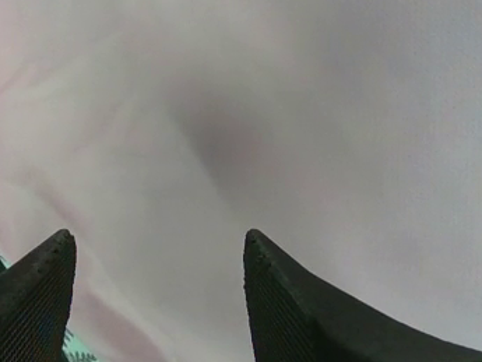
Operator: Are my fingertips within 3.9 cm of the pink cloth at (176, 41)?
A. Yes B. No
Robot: B
